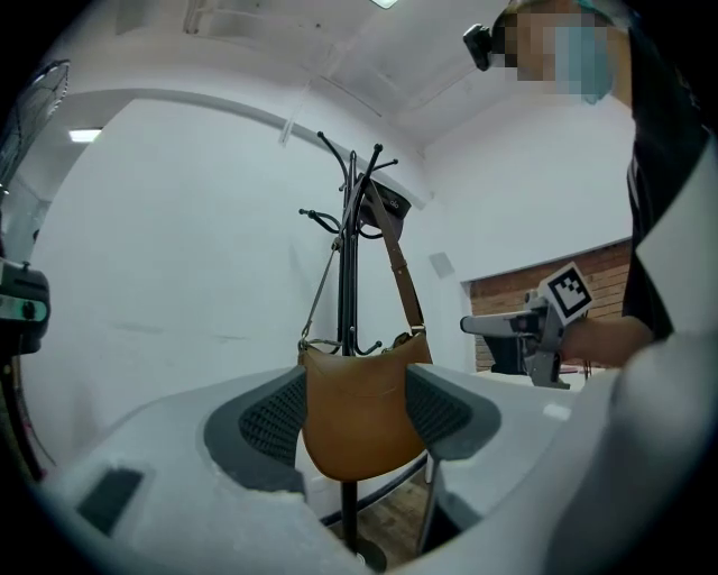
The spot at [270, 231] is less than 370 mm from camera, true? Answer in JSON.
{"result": false}
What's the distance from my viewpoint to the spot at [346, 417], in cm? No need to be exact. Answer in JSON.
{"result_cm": 22}
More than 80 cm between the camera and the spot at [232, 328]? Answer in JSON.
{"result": false}
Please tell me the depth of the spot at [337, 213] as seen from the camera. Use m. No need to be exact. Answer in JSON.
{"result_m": 0.84}
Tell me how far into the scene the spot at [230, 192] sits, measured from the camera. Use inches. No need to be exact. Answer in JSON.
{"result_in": 21}
